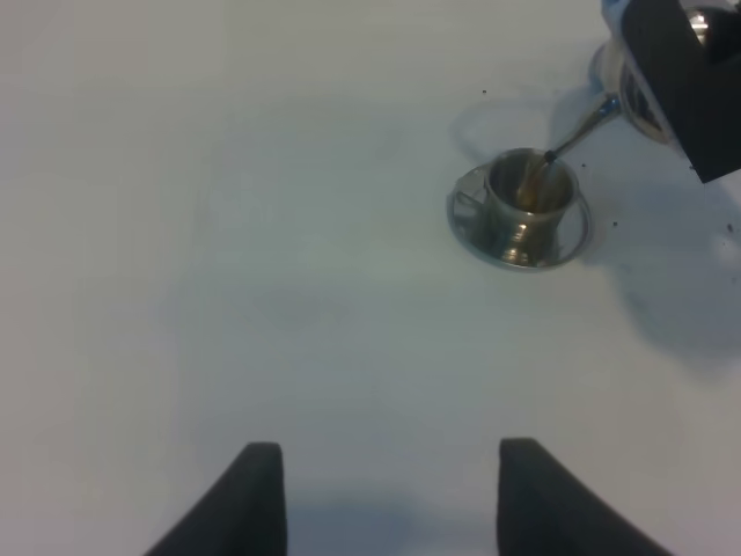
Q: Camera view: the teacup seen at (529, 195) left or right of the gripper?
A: right
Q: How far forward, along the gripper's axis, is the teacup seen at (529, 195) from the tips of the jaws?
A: about 267 millimetres
